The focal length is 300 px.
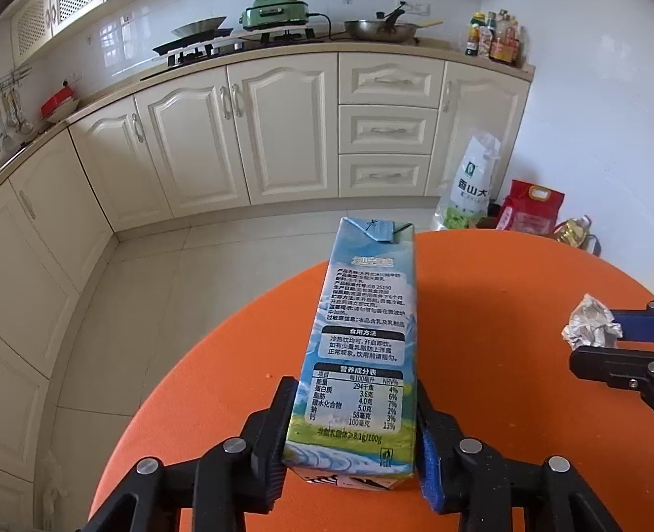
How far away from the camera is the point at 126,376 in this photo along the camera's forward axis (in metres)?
0.949

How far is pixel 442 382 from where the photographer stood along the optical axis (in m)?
0.166

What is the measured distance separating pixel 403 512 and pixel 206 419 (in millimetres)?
119

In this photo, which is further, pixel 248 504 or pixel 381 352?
pixel 381 352

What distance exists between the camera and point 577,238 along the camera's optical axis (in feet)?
2.723

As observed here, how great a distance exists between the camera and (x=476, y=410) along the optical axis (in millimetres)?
151

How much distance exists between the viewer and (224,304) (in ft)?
3.809

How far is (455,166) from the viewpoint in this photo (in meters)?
1.350

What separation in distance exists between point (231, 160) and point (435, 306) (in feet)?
4.289

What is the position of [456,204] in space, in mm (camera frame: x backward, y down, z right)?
(-1225, -270, 529)

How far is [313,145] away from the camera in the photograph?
1289 mm

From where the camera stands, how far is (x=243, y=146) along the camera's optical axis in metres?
1.266

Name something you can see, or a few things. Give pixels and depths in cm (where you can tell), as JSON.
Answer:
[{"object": "round orange table", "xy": [472, 409], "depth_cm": 15.1}, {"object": "stove", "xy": [211, 46]}, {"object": "white rice bag", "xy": [472, 182], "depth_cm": 110.4}, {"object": "red bag", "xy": [531, 209], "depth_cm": 100.1}, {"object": "paper", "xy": [591, 327], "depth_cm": 11.2}, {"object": "blue milk carton", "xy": [364, 340], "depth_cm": 10.8}]

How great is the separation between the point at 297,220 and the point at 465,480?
147.5cm

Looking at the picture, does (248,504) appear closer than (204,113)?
Yes

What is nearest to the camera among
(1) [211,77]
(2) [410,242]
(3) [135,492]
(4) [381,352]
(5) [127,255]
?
(3) [135,492]

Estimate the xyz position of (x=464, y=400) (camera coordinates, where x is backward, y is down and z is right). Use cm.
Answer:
(-15.6, 7.5, 7.8)

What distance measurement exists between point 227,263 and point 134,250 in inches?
24.54
